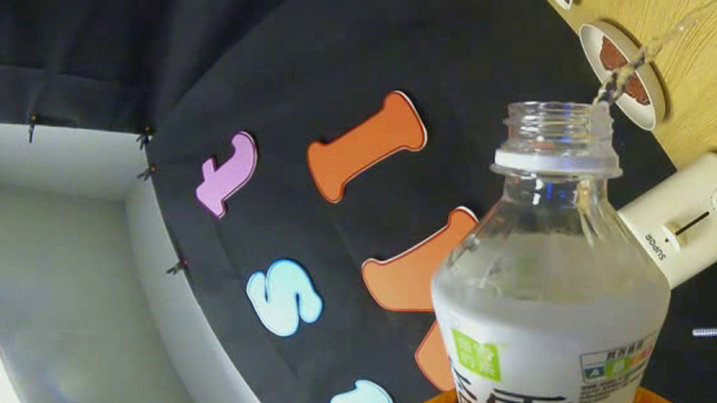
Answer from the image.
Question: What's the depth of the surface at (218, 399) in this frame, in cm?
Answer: 166.4 cm

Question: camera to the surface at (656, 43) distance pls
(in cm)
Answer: 37.9 cm

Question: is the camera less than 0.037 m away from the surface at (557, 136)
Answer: no

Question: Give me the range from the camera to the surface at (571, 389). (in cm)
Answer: 7.7 cm

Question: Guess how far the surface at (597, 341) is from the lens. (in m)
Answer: 0.072 m

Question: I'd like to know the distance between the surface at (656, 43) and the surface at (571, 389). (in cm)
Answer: 50.1 cm

